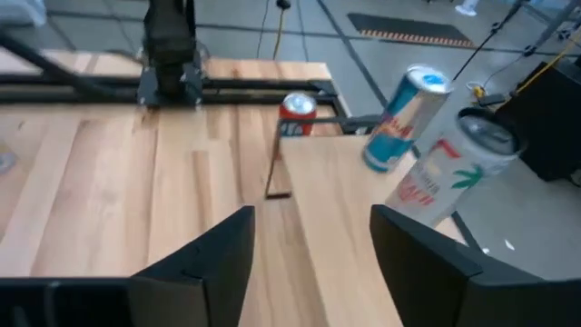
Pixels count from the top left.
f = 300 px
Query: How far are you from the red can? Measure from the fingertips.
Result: 15.9in
